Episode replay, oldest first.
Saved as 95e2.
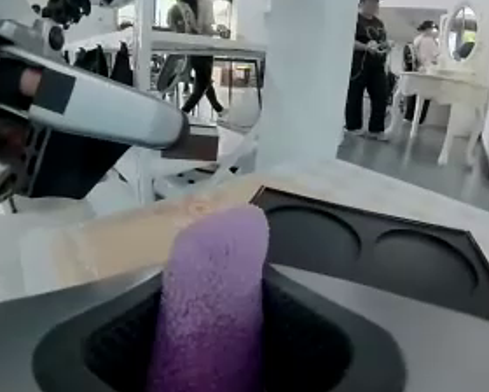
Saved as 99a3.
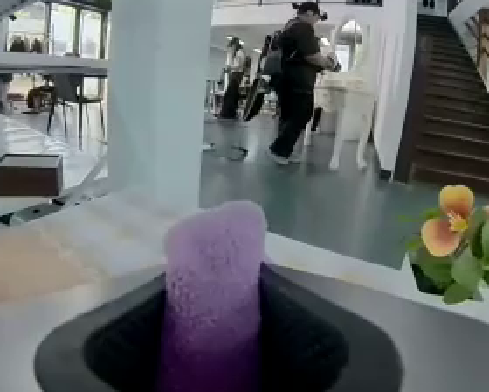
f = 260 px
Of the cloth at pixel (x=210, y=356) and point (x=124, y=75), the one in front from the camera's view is the cloth at pixel (x=210, y=356).
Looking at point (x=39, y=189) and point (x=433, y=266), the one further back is point (x=39, y=189).
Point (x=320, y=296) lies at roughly 8.2 cm from the camera.
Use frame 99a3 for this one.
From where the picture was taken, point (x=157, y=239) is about 35.8 cm away.
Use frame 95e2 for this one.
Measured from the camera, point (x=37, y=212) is 135.2 cm away.
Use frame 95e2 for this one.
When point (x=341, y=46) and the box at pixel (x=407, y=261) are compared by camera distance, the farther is point (x=341, y=46).
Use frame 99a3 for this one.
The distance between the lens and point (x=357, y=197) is 194.1 cm.
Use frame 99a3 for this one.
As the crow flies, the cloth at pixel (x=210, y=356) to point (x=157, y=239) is 29.3 cm.
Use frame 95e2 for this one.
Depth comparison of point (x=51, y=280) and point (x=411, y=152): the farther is point (x=411, y=152).
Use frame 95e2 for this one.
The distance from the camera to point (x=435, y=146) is 258.5 cm.
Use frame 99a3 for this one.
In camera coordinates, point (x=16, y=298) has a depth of 21.3 cm.
